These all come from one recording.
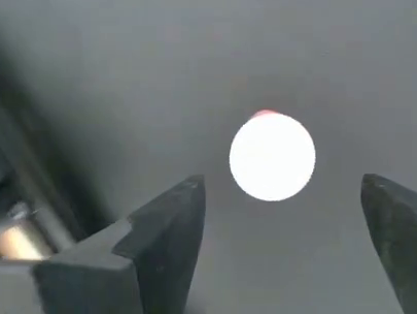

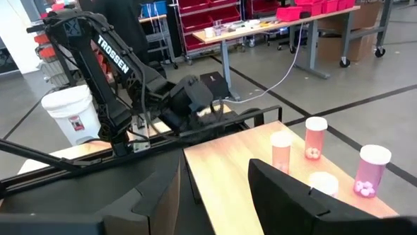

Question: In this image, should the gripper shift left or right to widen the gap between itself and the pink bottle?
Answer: left

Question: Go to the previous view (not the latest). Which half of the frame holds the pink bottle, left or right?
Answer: right

